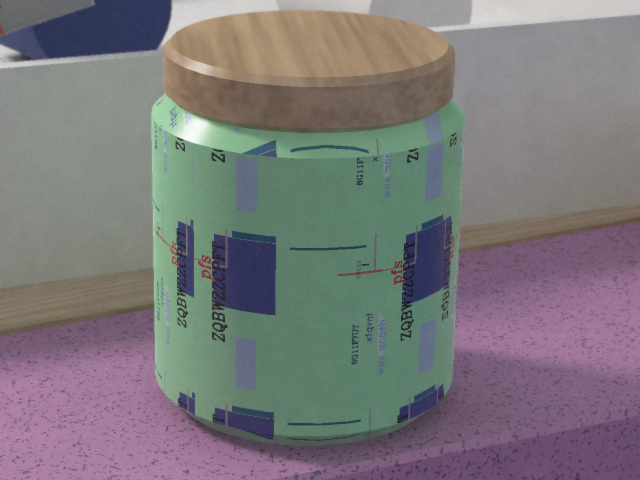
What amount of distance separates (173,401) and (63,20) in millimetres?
302

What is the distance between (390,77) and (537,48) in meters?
0.20

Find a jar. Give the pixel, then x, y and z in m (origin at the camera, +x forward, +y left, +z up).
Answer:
[306, 224], at (0.450, 0.004, 0.004)

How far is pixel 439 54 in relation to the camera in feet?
1.53

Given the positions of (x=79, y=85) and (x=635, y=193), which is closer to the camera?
(x=79, y=85)

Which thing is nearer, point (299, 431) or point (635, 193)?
point (299, 431)

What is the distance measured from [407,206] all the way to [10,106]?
0.534ft

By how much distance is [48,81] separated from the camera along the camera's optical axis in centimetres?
56.1

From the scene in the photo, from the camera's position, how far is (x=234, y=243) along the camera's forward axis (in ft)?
1.50

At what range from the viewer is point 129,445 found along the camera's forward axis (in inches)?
18.79

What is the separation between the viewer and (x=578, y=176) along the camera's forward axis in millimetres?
656

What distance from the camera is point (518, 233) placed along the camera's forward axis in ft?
2.09

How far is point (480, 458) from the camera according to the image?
0.49 metres

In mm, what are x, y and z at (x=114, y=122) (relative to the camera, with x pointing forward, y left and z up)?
(575, 68, 39)

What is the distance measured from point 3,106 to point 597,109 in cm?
22.5

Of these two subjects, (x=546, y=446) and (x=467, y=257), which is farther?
(x=467, y=257)

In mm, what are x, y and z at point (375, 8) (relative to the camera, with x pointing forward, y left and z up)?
(783, -25, 105)

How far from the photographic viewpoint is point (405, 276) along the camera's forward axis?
0.47 m
